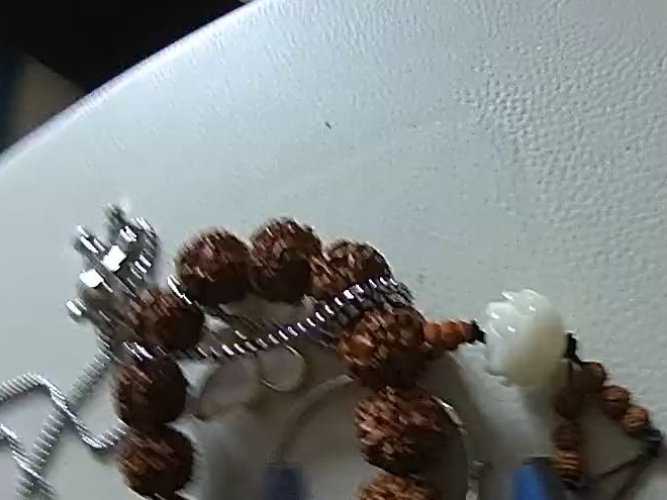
> To slip past the white carved flower bead @ [526, 335] without contact, should the gripper travel along the right or left part of the frame?
(A) left
(B) right
(A)
> A hand reaching in from which edge of the photo is more likely to knock the white carved flower bead @ [526, 335], right or left?
(A) left
(B) right
(B)
